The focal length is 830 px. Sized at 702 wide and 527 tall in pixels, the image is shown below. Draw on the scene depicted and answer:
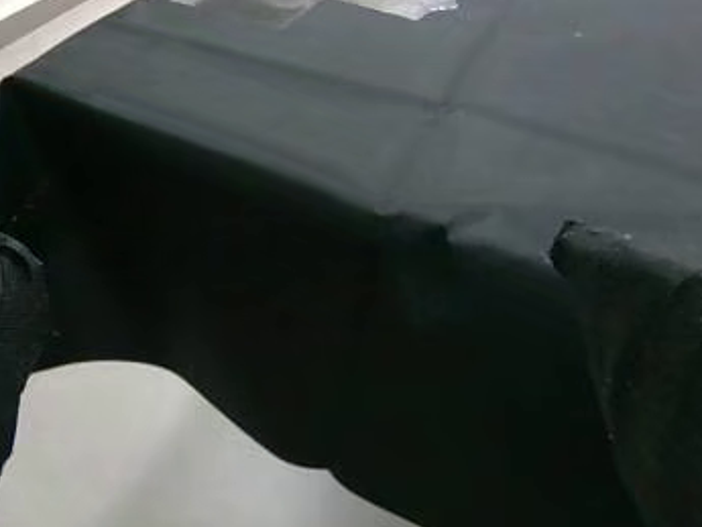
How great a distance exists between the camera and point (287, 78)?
1.048 ft

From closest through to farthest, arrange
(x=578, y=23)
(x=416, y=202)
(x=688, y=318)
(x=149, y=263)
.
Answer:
(x=688, y=318)
(x=416, y=202)
(x=149, y=263)
(x=578, y=23)

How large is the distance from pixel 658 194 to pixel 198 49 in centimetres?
18.1

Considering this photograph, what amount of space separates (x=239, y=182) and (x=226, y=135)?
0.059 ft

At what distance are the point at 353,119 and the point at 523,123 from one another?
6.4cm

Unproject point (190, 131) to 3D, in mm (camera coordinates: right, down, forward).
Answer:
(-57, -46, 284)

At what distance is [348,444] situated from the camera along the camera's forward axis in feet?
1.00

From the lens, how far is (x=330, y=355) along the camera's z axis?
291 mm

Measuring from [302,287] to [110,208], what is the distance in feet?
0.27

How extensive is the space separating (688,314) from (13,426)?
0.07m

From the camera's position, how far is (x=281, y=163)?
0.904 ft

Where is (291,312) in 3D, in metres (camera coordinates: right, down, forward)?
(-0.021, 0.017, 0.291)

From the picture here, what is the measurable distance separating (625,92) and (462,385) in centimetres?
14.6

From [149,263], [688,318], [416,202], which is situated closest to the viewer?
[688,318]

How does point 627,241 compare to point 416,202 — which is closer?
point 627,241

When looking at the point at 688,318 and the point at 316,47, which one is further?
the point at 316,47

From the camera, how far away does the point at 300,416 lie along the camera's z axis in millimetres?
309

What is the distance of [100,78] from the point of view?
30.5 centimetres

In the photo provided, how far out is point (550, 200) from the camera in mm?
273

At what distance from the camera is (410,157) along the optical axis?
0.28 metres

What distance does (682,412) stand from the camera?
8.5 cm

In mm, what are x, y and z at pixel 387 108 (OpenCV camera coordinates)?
(13, -57, 308)

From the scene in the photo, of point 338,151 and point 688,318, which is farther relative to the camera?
point 338,151
